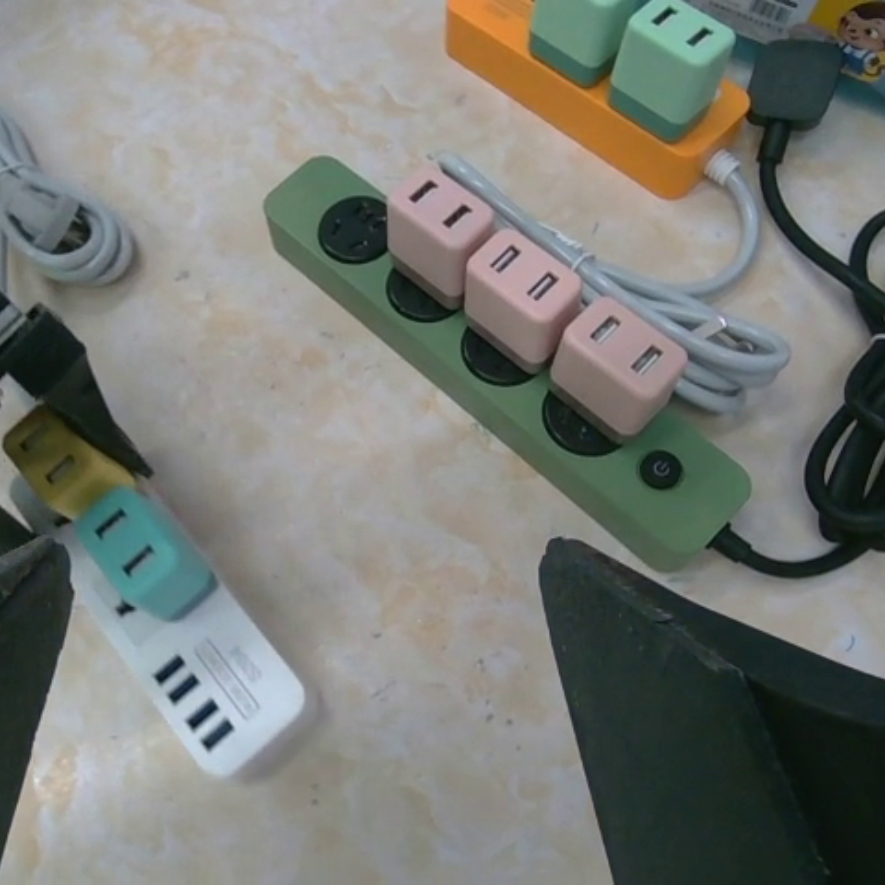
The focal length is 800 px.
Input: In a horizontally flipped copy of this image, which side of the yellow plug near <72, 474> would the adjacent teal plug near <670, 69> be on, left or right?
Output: left
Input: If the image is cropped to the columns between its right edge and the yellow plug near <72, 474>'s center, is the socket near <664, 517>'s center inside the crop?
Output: yes
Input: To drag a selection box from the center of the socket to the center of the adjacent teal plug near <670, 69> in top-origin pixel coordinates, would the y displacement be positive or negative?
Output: negative
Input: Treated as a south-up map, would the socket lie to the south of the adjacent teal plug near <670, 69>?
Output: no
